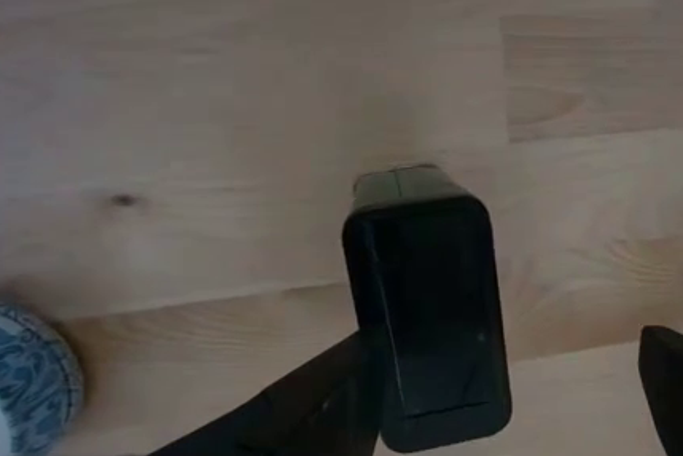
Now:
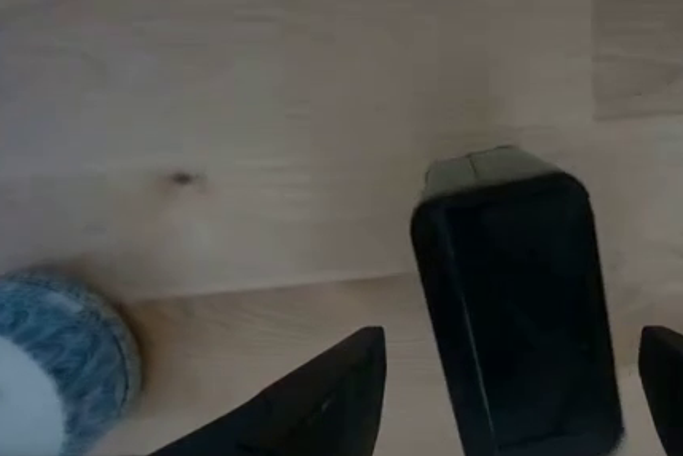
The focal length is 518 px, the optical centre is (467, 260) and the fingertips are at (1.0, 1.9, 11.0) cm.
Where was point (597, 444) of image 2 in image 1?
[497, 415]
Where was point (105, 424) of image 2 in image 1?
[51, 442]
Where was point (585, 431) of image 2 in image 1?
[483, 402]
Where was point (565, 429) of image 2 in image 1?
[467, 402]
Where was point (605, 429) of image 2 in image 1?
[500, 401]
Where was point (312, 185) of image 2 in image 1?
[249, 204]
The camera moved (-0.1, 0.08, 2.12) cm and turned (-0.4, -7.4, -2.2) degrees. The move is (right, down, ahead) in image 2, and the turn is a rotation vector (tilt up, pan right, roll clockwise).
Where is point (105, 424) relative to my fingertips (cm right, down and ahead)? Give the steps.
Match in image 1: (51, 442)
Lens distortion: small
Corrected for the turn = (51, 442) rotated by (0.4, 7.4, 2.2) degrees = (146, 409)
Disparity in x = 146 - 105 = 41 px
Pixels from centre = 146 - 467 = -321 px
Depth = (focal length × move right - pixels from centre × move ahead) / disparity = (518 × (-0.1) - (-321) × 2.12) / 41 = (-51.8 - (-680.52)) / 41 = 628.72 / 41 = 15.3 cm
Right of the camera = (x - centre x) × depth / focal length = (105 - 467) × 15.3 / 518 = -10.7 cm
Down from the camera = (y - centre y) × depth / focal length = (424 - 260) × 15.3 / 518 = 4.8 cm
Offset = (right, down, depth) - fingertips = (-10.7, 4.8, 15.3) - (1.0, 1.9, 11.0) = (-11.7, 2.9, 4.3) cm
Between the fingers? no
